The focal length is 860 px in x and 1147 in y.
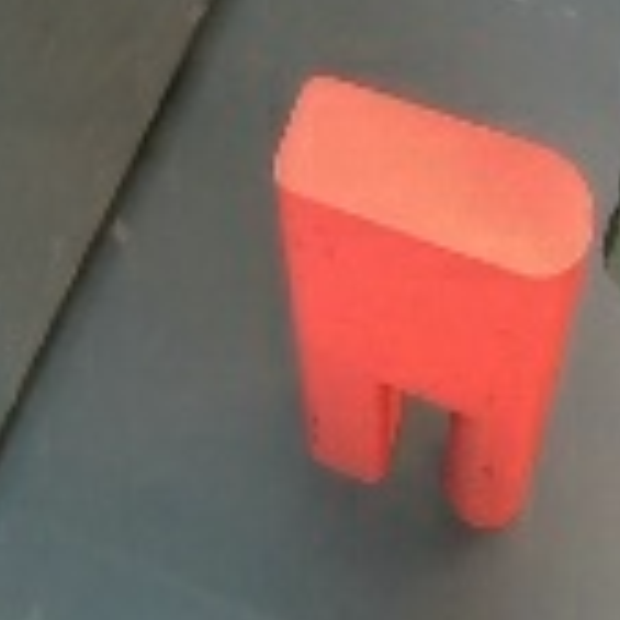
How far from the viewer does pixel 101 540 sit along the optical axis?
0.252m

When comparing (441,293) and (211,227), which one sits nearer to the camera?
(441,293)

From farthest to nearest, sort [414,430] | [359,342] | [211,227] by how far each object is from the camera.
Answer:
[211,227] → [414,430] → [359,342]

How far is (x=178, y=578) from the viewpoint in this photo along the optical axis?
9.68 inches

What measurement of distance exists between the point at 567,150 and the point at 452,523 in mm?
110

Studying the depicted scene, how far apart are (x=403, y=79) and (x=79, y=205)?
11.7cm

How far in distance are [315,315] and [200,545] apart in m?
0.076

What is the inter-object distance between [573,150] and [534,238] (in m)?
0.142

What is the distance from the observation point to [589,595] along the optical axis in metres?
0.235

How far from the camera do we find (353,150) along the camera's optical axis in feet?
0.564

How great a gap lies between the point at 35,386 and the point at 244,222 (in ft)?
0.246

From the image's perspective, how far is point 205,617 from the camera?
24.1 cm

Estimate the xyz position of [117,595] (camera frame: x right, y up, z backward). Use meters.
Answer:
(-0.052, -0.058, -0.246)

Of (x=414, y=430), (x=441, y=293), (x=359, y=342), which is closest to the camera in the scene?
(x=441, y=293)

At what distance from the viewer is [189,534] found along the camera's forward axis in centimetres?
25.0

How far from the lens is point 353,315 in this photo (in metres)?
0.193

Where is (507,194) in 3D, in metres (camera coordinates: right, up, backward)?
(0.039, 0.017, -0.165)

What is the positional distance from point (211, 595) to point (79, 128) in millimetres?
119

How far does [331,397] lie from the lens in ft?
0.740

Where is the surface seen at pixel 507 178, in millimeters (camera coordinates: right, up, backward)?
(39, 20, -167)

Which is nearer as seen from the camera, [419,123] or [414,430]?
[419,123]

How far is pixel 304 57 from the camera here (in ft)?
1.037
